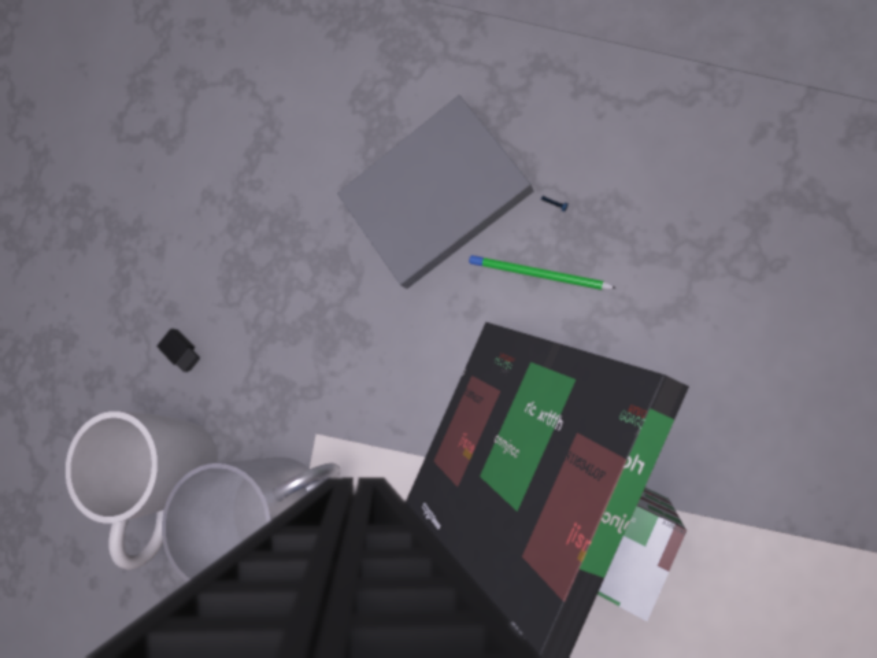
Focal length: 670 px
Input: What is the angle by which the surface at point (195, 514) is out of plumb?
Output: 0°.
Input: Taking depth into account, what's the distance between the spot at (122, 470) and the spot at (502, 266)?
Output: 34.1 cm.
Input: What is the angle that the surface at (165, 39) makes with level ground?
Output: 0°.
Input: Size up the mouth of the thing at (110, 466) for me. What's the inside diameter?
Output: 7.0 cm.
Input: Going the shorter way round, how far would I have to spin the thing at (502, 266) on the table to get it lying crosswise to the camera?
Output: 15°.
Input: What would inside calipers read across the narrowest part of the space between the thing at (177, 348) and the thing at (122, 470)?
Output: 3.9 cm.
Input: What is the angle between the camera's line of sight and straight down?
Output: 17°.
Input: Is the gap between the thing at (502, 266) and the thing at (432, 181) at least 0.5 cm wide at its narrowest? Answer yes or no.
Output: Yes.
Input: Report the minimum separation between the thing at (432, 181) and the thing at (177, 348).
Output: 17.7 cm.
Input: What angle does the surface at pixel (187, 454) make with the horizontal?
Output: 86°.
